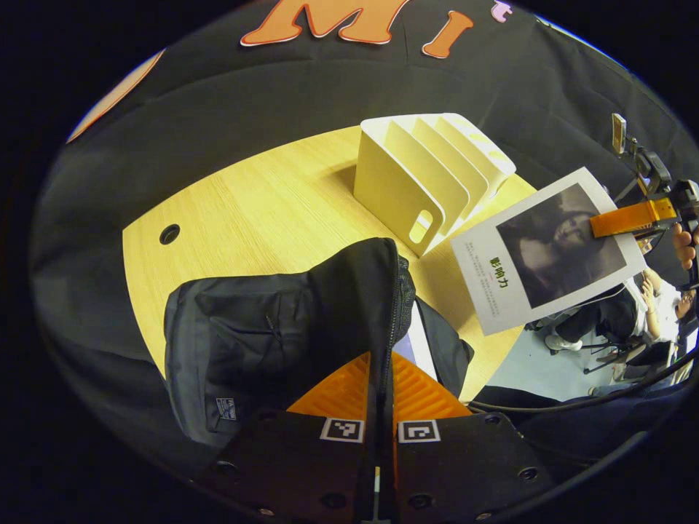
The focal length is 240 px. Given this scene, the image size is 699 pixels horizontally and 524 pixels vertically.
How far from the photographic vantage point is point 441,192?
0.394 m

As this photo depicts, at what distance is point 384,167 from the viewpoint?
14.20 inches

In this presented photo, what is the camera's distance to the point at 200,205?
0.454 m

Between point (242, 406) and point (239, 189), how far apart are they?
19.46 inches

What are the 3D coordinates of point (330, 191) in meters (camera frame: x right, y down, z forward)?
(-0.047, -0.182, 0.505)

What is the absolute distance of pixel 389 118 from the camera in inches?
14.92

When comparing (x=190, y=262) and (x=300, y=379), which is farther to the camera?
(x=190, y=262)

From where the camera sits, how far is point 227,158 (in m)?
0.505

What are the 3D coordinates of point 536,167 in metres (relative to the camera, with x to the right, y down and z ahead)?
(1.076, -0.657, 0.931)

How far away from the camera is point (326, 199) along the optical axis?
490mm

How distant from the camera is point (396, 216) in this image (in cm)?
41.7

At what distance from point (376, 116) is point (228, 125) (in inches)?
20.01

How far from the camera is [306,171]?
535 millimetres

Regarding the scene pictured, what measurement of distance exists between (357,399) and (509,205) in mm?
728

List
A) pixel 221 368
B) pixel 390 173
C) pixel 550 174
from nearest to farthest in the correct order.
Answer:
pixel 221 368 → pixel 390 173 → pixel 550 174

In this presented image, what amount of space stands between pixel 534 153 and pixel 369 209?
1188mm

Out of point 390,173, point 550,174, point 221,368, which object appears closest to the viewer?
point 221,368

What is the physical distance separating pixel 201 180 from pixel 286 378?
1.883 feet

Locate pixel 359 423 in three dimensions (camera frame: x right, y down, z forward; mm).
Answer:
(1, 67, 65)

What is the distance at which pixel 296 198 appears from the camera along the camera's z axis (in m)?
0.485

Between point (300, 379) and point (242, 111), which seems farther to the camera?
point (242, 111)

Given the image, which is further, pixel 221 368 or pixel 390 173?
pixel 390 173

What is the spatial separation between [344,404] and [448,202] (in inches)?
16.28
